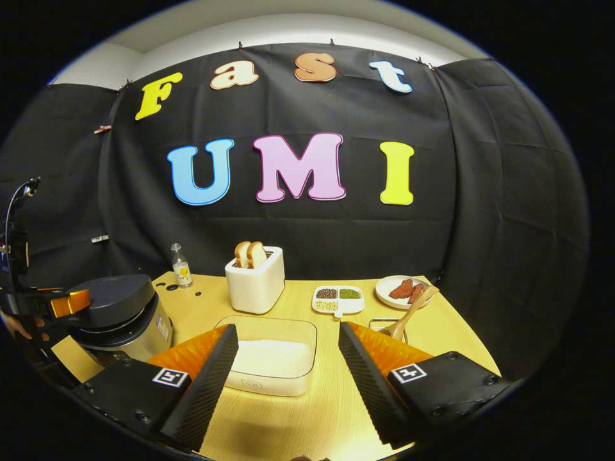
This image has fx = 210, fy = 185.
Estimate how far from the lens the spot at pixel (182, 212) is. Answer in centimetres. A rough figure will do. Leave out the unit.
83
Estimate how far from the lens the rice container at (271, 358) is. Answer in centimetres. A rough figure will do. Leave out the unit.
37
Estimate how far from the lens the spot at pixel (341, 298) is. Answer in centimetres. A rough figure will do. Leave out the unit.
63
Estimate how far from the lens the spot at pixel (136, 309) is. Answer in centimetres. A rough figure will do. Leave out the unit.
25
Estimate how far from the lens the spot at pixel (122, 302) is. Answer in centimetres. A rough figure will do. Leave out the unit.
22
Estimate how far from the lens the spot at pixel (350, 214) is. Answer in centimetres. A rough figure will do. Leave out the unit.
86
